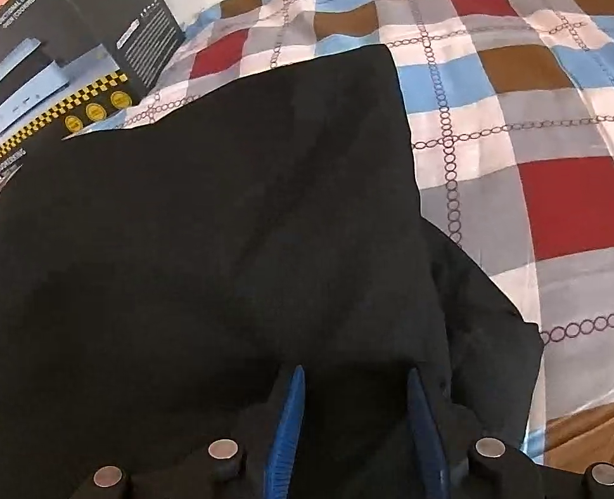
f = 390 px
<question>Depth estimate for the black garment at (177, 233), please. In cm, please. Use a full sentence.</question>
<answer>The camera sees the black garment at (177, 233) at a depth of 16.9 centimetres.</answer>
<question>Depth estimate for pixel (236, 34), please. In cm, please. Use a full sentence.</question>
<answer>The camera sees pixel (236, 34) at a depth of 42.8 centimetres.</answer>
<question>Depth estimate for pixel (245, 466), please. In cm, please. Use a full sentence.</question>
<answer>The camera sees pixel (245, 466) at a depth of 7.0 centimetres.</answer>
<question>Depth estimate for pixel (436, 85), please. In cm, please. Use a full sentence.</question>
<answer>The camera sees pixel (436, 85) at a depth of 27.8 centimetres.</answer>
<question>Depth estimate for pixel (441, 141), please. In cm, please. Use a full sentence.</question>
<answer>The camera sees pixel (441, 141) at a depth of 24.2 centimetres.</answer>
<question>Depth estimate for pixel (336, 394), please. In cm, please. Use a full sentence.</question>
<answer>The camera sees pixel (336, 394) at a depth of 11.1 centimetres.</answer>
